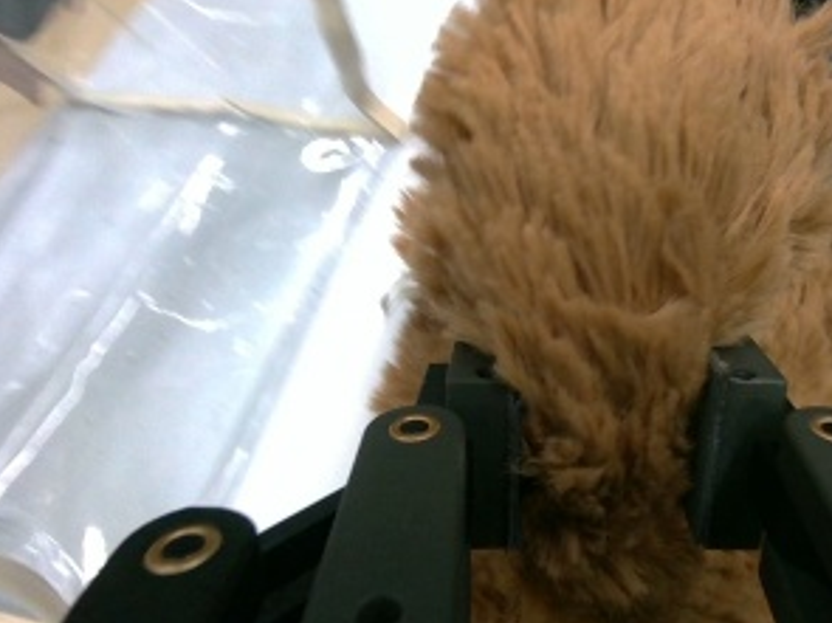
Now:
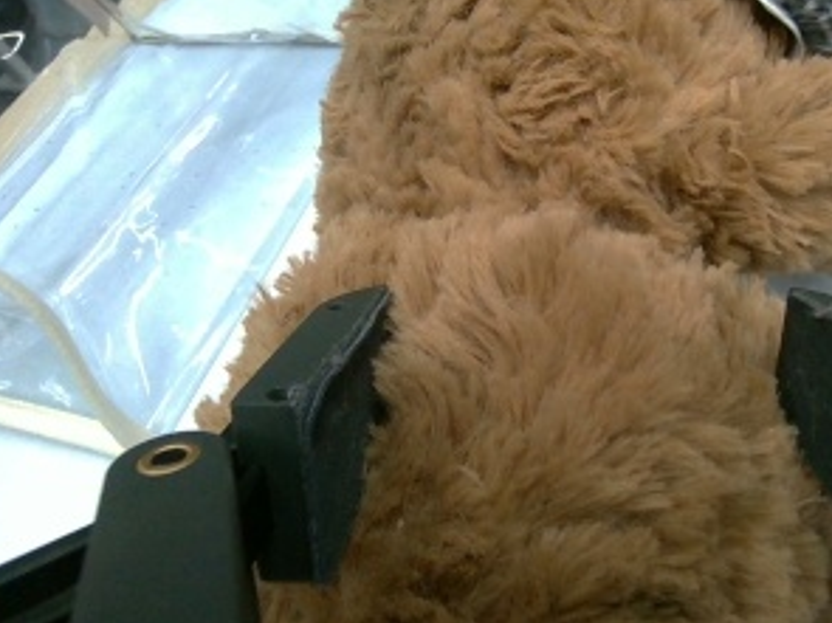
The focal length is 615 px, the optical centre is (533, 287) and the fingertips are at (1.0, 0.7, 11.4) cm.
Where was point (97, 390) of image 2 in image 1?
[53, 602]
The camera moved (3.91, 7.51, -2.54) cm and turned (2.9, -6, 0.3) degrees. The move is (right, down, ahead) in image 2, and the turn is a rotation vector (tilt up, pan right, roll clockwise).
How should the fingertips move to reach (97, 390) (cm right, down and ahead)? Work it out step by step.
In image 1: (53, 602)
Lens distortion: small
With the camera's turn undone = (53, 602) rotated by (-2.9, 6, -0.3) degrees = (140, 620)
Disparity in y = 620 - 390 = 230 px
Pixels from centre = 620 - 287 = 333 px
Depth = (focal length * move down - pixels from centre * move ahead) / disparity = (615 * 7.51 - 333 * (-2.54)) / 230 = (4618.65 - (-845.82)) / 230 = 5464.47 / 230 = 23.8 cm
Right of the camera: about -17.1 cm
Down from the camera: about 4.0 cm
From the fingertips = (right, down, depth) - fingertips = (-17.1, 4.0, 23.8) - (1.0, 0.7, 11.4) = (-18.1, 3.3, 12.4) cm
Would the fingertips close on that exact spot? no
